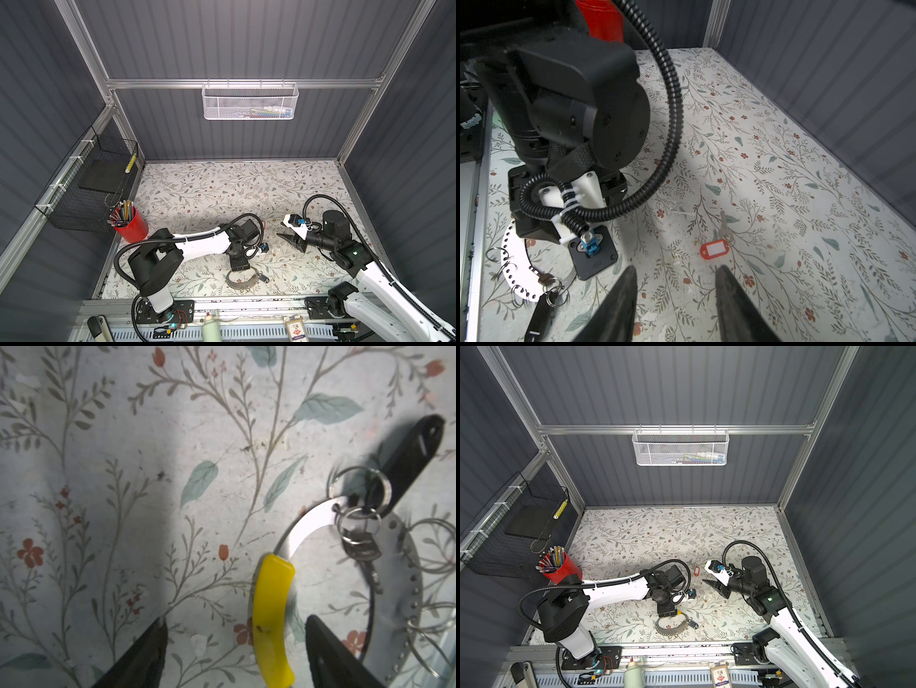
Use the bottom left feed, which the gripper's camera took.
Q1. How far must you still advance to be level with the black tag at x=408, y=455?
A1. 1.0 in or so.

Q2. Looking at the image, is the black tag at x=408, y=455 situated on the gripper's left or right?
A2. Right.

